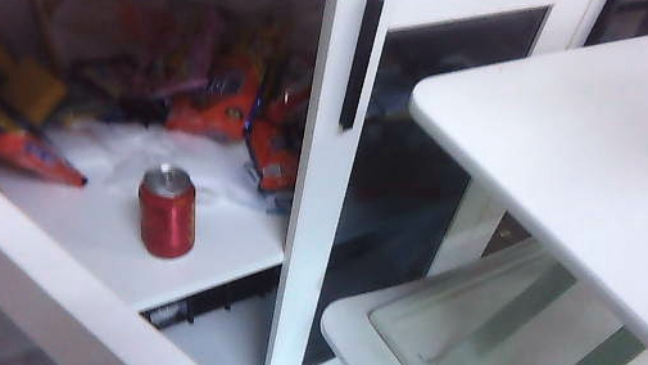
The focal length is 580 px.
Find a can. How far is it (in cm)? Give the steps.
Location: (167, 211)
Edge pixels: (167, 165), (167, 258)
Apparent span = 258 - 165 = 93 px
Physical span: about 12.0 cm
Depth = focal length * physical span / apparent span = 580 * 12.0 / 93 = 74.8 cm
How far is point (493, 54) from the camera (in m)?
0.712
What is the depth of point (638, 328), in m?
0.436
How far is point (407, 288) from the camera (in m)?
0.933
